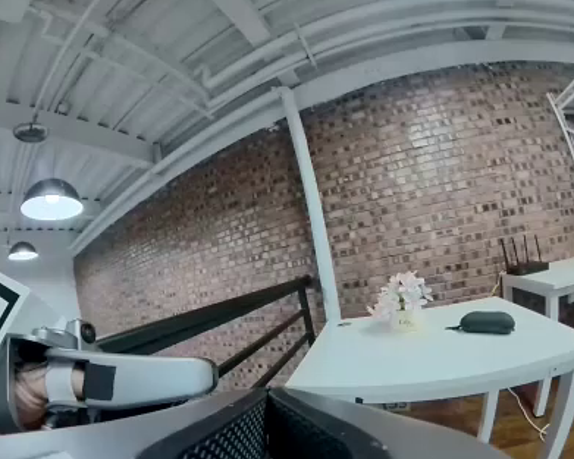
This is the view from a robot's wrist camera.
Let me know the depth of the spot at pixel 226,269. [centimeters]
about 202.0 cm
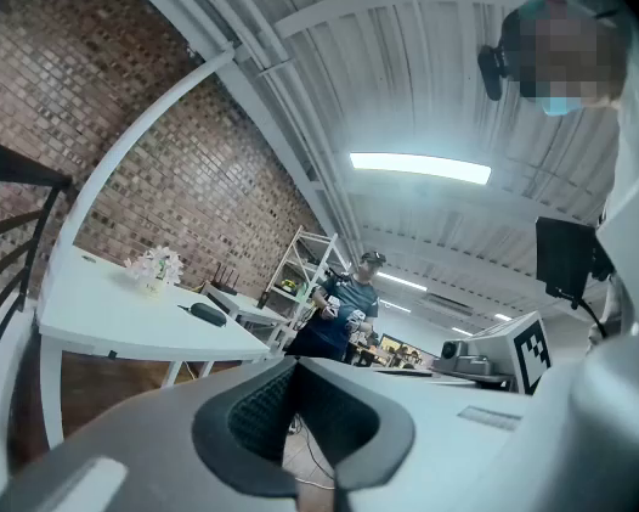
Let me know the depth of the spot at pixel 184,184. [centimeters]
about 119.5 cm
